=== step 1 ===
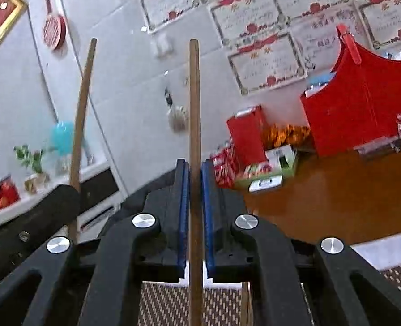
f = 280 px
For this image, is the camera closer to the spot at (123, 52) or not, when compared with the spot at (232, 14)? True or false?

false

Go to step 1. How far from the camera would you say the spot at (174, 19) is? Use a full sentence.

The picture puts the spot at (174, 19) at a depth of 1059 millimetres.

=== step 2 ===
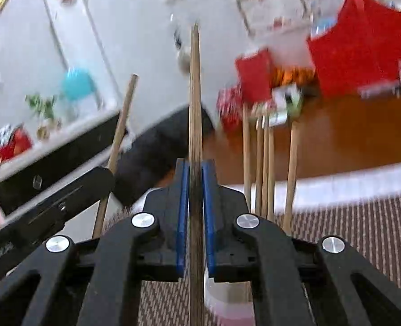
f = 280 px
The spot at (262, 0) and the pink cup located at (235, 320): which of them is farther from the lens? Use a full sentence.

In this photo, of the spot at (262, 0) and the pink cup located at (235, 320), the more distant one is the spot at (262, 0).

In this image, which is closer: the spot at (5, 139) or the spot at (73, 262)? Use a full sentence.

Of the spot at (5, 139) and the spot at (73, 262), the camera is closer to the spot at (73, 262).

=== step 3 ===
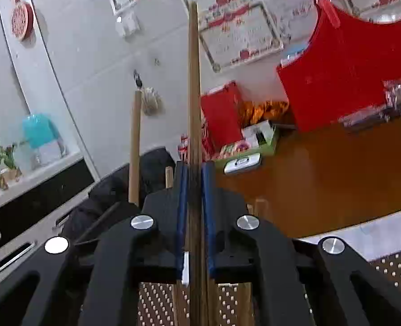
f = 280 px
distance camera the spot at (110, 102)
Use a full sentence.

The distance between the lens and the spot at (110, 102) is 1224 millimetres.

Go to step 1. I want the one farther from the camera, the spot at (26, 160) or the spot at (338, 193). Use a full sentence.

Of the spot at (26, 160) and the spot at (338, 193), the more remote from the camera is the spot at (26, 160).

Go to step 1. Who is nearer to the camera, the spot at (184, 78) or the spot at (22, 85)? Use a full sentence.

Of the spot at (184, 78) and the spot at (22, 85), nearest the camera position is the spot at (184, 78).

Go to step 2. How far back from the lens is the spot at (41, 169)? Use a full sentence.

The camera's distance to the spot at (41, 169) comes out to 1116 millimetres.

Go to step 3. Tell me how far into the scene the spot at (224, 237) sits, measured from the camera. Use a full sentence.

Seen from the camera, the spot at (224, 237) lies at a depth of 89 millimetres.

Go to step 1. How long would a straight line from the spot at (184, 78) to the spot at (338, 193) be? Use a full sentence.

In the real scene, the spot at (184, 78) and the spot at (338, 193) are separated by 809 millimetres, point to point.

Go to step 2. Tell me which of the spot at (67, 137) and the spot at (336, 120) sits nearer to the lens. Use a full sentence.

When the spot at (67, 137) and the spot at (336, 120) are compared by distance to the camera, the closer is the spot at (336, 120).

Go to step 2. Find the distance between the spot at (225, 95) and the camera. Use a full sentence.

The camera's distance to the spot at (225, 95) comes out to 899 millimetres.

